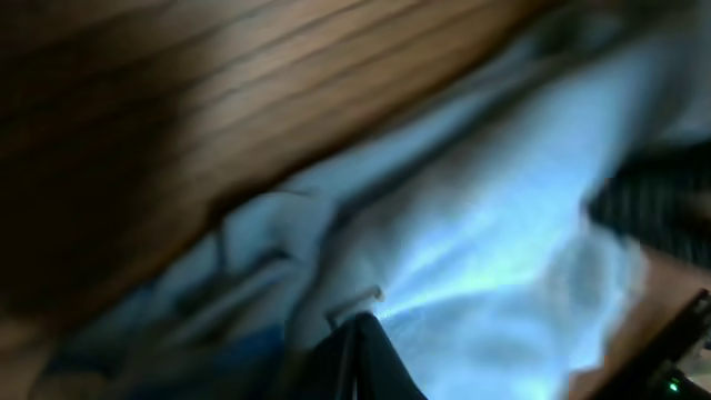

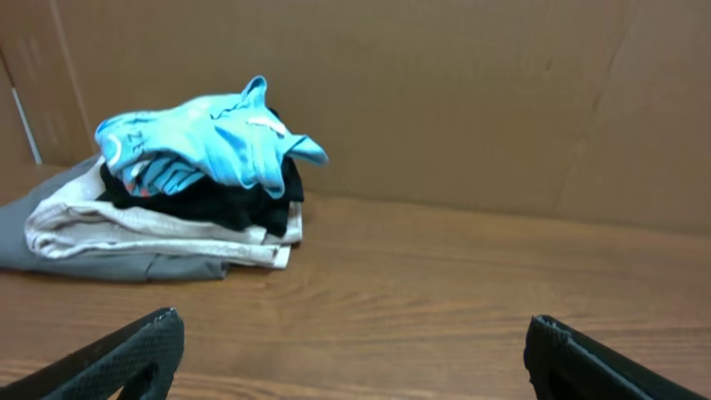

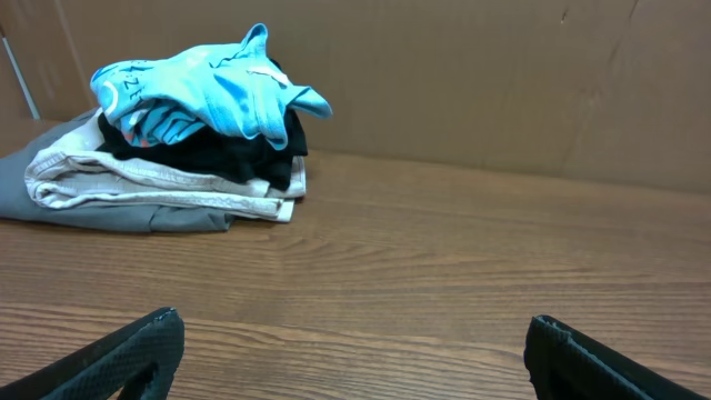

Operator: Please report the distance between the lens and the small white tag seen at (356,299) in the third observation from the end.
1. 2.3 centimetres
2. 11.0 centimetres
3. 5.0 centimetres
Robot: 2.
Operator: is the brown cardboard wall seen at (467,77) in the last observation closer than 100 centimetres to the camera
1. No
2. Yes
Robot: 2.
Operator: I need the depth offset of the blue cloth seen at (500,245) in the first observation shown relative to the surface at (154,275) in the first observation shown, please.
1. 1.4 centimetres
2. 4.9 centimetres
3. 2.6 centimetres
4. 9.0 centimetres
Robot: 2.
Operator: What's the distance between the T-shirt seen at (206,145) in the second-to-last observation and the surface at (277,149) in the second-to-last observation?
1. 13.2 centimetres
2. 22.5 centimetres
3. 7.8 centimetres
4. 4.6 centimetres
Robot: 3.
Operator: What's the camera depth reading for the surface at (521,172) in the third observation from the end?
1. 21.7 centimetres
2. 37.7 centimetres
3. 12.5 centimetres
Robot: 3.
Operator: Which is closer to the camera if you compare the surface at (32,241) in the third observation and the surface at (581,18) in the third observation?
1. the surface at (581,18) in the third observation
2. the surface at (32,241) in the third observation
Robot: 2.
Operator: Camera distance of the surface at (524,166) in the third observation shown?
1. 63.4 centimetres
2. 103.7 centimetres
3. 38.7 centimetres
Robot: 1.
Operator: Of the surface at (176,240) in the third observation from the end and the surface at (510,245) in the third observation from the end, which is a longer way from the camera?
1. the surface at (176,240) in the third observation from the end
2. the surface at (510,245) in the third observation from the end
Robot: 2.
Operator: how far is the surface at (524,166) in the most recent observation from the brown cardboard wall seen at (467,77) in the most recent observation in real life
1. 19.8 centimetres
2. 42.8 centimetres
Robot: 1.
